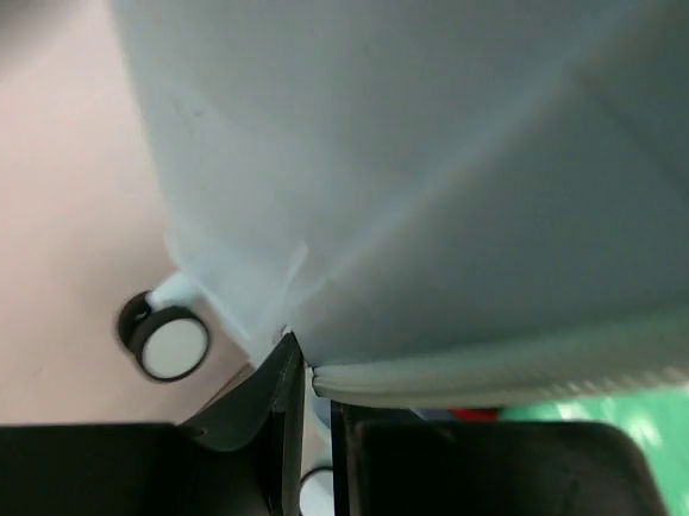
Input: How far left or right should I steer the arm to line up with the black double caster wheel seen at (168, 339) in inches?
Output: left: 4.6 inches
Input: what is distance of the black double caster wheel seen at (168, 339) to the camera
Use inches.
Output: 13.3 inches
